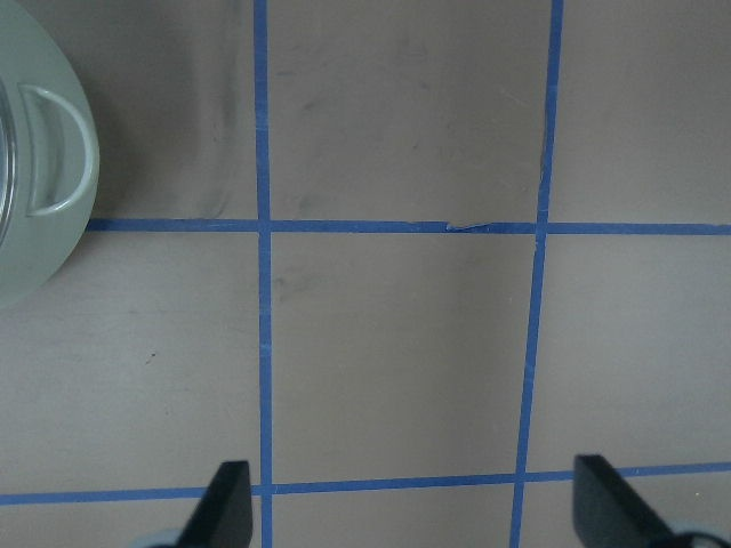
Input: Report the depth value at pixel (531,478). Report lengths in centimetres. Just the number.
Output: 50.7
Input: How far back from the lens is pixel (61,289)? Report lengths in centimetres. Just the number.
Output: 42.5
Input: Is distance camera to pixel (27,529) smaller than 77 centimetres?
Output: Yes
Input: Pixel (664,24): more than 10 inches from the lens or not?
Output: Yes
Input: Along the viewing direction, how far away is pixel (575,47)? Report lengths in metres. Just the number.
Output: 0.434
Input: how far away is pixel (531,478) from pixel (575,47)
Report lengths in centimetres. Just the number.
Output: 39.2
